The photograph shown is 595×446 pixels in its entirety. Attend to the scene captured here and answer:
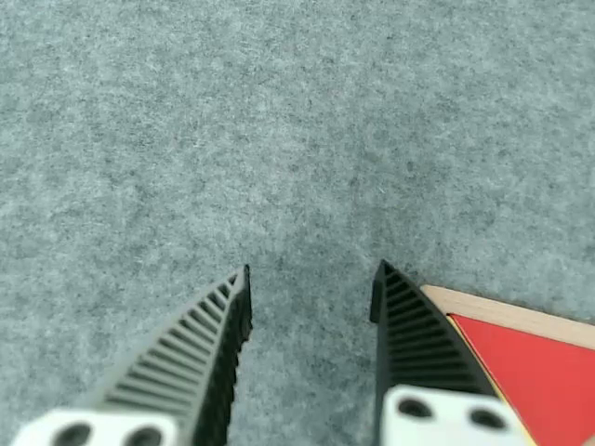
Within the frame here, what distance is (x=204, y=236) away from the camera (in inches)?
6.43

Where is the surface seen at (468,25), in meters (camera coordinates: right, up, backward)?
(0.085, 0.091, -0.200)

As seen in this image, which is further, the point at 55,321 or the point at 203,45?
the point at 203,45

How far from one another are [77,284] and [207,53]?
0.109m

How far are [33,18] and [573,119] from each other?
239 mm

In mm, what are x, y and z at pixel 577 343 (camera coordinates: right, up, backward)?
(109, -47, -159)

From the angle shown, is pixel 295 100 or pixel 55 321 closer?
pixel 55 321

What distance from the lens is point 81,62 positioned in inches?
6.99

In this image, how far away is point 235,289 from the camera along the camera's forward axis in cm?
11.7

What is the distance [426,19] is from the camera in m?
0.199

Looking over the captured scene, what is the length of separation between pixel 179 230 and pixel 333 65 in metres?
0.099

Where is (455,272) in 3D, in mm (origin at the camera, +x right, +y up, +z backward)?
(66, -21, -168)

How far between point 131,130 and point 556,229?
179 mm

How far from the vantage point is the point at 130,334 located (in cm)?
15.2

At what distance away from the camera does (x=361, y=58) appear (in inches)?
7.53

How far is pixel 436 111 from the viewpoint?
0.186 m

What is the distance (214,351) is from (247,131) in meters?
0.107

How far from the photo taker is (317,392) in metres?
0.155

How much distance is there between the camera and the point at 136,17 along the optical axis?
0.607 ft

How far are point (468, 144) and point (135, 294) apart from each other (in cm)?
14.9
